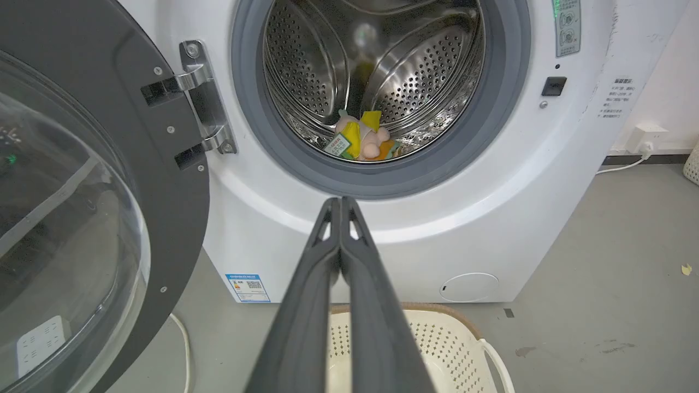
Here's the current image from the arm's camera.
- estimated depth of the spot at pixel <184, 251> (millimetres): 332
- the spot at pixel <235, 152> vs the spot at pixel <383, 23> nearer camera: spot at pixel <235, 152>
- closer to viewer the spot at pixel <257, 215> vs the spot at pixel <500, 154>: spot at pixel <500, 154>
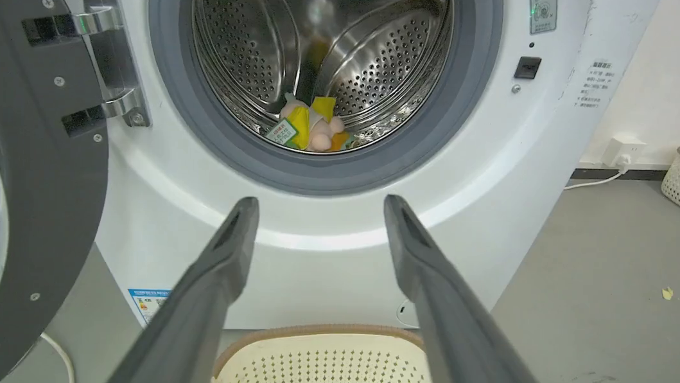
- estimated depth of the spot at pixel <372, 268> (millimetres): 461
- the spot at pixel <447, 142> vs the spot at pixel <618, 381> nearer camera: spot at pixel <447, 142>
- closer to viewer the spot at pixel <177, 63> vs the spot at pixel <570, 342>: spot at pixel <177, 63>
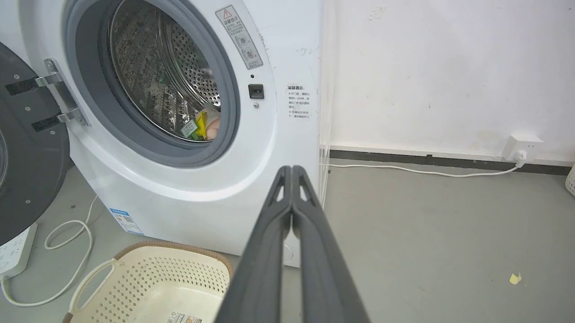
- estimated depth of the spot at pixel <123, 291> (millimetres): 493
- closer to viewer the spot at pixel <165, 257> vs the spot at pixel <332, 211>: spot at pixel <165, 257>
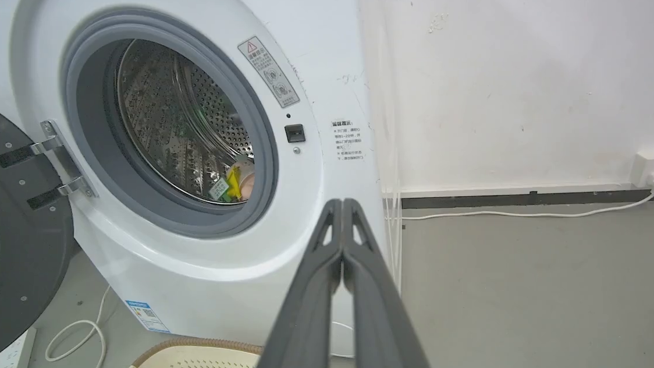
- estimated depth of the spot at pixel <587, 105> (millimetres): 688
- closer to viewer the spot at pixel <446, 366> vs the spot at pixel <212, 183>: spot at pixel <446, 366>
